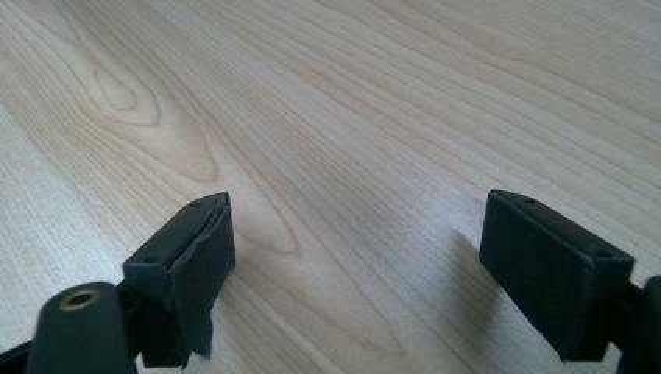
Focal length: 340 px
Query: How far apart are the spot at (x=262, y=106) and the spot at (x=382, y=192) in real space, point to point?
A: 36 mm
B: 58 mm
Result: B
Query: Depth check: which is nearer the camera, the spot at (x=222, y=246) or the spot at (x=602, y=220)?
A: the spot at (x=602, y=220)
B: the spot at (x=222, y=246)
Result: B
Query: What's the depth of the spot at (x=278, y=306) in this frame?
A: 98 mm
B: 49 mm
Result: A
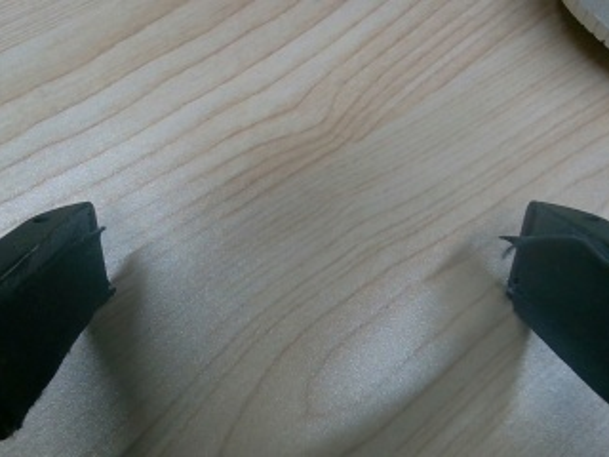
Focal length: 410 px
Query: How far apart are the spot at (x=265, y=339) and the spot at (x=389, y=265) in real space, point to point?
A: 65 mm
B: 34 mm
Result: B
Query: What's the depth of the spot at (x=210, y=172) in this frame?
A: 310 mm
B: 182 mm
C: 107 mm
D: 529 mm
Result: C
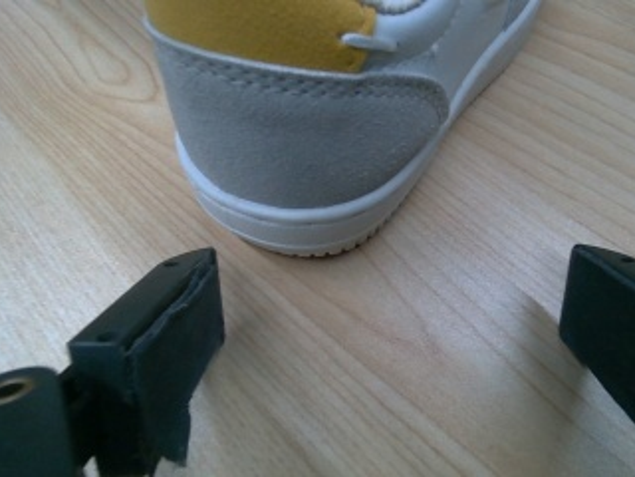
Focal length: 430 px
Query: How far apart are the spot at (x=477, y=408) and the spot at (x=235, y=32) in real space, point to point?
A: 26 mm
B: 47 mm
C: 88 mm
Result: C
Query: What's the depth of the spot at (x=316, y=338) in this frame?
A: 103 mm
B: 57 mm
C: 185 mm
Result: A
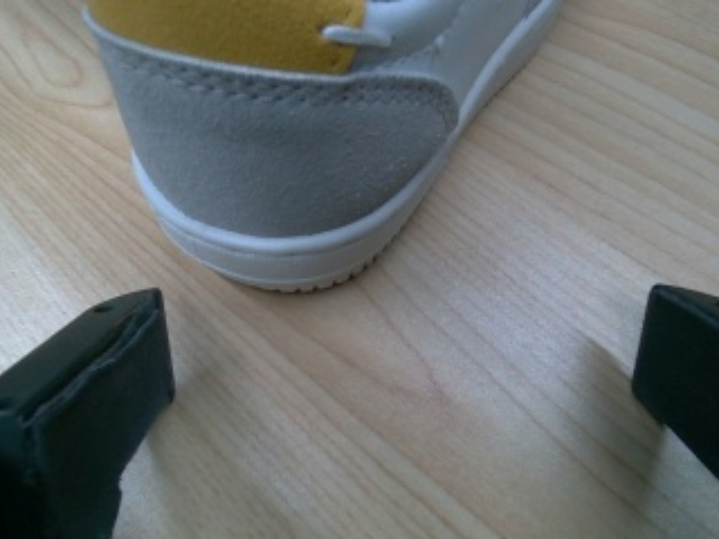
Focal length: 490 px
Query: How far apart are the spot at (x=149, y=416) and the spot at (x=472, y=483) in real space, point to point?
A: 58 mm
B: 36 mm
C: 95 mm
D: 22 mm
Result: A
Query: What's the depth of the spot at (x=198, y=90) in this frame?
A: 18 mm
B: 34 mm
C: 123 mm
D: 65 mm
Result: D
